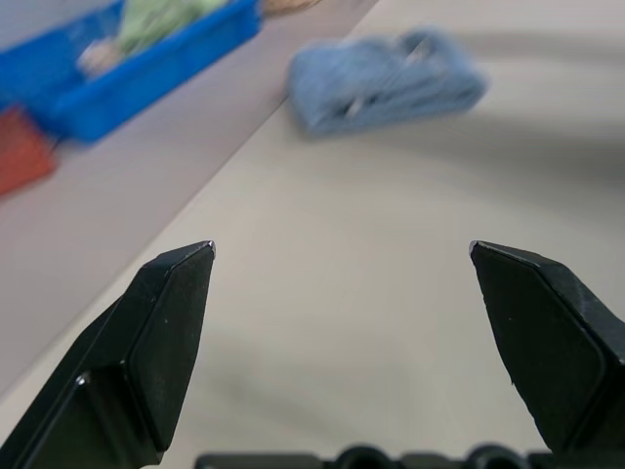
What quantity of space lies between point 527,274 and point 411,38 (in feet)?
1.390

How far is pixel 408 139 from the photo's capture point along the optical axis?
319mm

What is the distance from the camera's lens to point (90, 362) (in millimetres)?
58

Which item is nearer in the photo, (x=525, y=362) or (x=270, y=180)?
(x=525, y=362)

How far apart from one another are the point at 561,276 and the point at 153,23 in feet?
1.933

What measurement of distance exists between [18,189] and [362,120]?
0.342m

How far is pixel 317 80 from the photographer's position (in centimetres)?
38.2

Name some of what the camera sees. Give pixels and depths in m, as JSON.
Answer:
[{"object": "towel", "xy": [386, 82], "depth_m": 0.359}]

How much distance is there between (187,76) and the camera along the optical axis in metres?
0.478

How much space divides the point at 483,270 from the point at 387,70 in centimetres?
32.3

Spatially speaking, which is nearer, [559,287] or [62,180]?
[559,287]

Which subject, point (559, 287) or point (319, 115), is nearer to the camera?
point (559, 287)

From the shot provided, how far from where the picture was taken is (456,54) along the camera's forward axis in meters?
0.390

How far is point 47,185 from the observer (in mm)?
375

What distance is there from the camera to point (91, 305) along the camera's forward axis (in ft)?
0.842

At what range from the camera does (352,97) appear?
0.355m

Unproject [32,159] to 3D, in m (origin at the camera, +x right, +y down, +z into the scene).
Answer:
(-0.272, -0.076, 0.376)

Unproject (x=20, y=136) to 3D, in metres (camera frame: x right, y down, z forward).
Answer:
(-0.281, -0.098, 0.370)
